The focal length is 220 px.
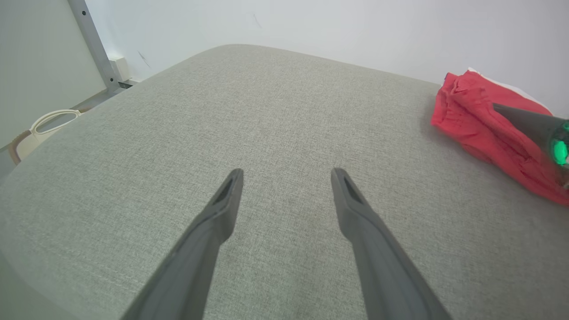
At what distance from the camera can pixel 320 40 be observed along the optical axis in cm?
57.7

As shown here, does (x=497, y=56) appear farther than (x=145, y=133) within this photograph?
Yes

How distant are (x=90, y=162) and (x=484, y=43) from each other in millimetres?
777

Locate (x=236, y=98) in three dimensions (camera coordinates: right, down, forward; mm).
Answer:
(-64, -91, 275)

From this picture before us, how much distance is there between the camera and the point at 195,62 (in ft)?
1.224

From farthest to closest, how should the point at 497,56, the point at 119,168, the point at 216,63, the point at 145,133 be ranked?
the point at 497,56
the point at 216,63
the point at 145,133
the point at 119,168

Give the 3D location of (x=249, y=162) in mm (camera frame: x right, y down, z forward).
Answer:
(-35, -6, 207)

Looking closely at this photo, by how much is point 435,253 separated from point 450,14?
584mm

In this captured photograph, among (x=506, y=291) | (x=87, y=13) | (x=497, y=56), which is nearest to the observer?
(x=506, y=291)

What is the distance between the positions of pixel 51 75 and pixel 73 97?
0.283ft

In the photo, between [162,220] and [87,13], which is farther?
[87,13]

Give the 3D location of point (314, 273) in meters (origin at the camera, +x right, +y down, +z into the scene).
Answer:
(0.021, 0.076, 0.153)

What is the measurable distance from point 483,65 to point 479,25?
9.7 cm

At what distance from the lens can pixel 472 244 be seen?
166mm

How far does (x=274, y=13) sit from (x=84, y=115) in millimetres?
519

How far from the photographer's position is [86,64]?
0.673m

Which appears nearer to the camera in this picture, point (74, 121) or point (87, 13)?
point (74, 121)

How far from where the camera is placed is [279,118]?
0.250m

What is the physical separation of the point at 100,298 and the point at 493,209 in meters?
0.329

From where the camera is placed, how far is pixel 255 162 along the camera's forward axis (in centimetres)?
20.7

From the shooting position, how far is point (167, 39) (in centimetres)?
69.6

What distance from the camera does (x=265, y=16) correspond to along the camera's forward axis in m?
0.577

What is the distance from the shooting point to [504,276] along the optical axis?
0.153 meters
